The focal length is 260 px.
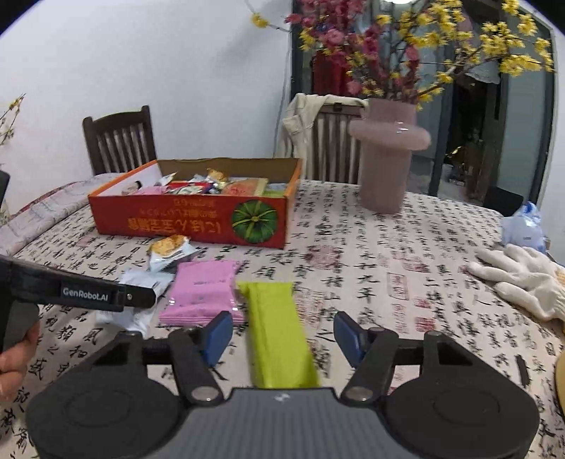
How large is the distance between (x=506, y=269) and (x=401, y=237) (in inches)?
6.58

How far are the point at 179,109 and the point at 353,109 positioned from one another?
38.57 inches

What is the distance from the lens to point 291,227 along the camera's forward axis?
37.5cm

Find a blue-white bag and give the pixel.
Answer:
(523, 226)

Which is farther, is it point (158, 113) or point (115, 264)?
point (158, 113)

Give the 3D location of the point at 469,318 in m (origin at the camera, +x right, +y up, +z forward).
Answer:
(0.193, -0.067, 0.217)

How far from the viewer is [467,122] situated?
2.53m

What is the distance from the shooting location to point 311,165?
116.5cm

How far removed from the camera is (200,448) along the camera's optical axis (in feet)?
0.12

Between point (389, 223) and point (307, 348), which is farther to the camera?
point (389, 223)

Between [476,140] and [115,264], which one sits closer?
[115,264]

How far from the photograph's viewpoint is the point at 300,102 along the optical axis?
40.29 inches

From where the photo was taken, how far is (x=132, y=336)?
0.257 feet

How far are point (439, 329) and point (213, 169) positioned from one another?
47.4 centimetres

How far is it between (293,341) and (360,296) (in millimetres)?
102

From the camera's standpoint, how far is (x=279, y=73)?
1476 millimetres

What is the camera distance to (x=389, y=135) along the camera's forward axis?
0.35 metres

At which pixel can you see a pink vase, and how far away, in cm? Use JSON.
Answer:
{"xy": [387, 159], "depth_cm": 38.5}

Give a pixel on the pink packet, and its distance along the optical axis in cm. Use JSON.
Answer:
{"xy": [203, 293], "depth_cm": 21.9}

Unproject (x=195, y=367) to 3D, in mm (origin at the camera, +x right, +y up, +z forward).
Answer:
(-25, -32, 66)

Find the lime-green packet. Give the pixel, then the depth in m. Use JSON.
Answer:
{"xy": [275, 328], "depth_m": 0.188}
